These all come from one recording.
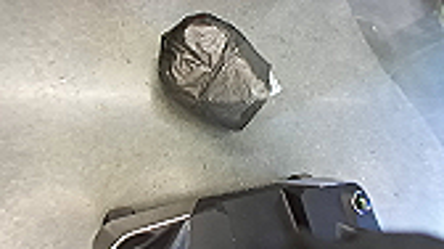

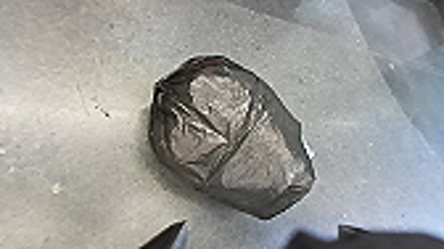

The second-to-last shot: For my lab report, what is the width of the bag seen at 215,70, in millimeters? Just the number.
325
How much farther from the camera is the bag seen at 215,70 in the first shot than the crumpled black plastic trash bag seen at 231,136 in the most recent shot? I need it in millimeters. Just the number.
218
